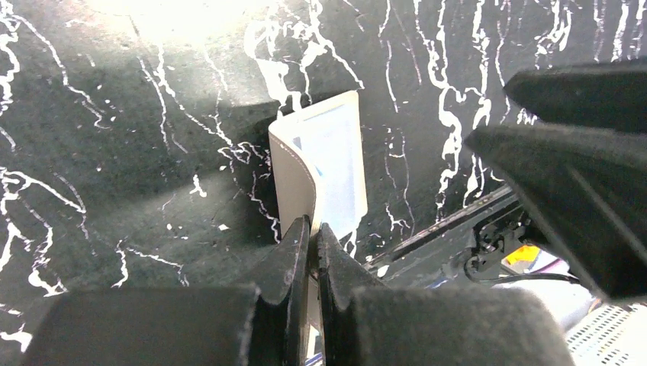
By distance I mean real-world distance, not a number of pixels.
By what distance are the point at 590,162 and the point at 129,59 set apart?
8.12 inches

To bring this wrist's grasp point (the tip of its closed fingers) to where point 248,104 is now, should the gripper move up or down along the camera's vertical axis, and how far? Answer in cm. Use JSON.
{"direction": "up", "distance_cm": 6.9}

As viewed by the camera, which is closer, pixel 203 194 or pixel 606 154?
pixel 606 154

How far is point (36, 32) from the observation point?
0.150 m

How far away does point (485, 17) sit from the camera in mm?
271

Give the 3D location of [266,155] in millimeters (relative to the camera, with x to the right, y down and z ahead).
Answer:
(-34, -21, 224)

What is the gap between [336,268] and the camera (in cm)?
8.8

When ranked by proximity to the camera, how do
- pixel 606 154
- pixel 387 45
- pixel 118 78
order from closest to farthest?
pixel 606 154, pixel 118 78, pixel 387 45

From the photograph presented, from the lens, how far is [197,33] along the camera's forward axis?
0.591 ft

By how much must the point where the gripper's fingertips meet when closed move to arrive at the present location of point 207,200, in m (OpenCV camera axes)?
(-0.069, -0.008, 0.067)

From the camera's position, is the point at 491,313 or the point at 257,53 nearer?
the point at 491,313

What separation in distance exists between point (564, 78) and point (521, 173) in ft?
0.162

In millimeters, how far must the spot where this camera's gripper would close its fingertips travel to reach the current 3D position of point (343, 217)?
109

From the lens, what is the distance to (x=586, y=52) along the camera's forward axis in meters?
0.352

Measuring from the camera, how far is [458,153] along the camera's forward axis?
31.3 cm

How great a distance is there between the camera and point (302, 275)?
8.7 cm

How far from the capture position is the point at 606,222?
11.5 centimetres

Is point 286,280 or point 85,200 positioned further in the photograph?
point 85,200

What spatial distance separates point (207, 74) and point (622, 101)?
0.646 feet

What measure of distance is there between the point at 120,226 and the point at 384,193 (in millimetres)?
198

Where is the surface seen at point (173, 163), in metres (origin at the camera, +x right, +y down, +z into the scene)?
(-0.087, -0.014, 0.198)

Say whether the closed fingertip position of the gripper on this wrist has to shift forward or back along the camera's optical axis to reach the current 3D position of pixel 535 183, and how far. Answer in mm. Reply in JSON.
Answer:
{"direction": "back", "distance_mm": 24}

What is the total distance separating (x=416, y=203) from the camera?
31.1 centimetres

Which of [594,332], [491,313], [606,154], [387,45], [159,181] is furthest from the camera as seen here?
[594,332]

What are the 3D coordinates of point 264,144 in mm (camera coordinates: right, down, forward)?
(-35, -28, 221)

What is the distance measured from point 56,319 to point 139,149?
17.6cm

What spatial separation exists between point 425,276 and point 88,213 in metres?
0.315
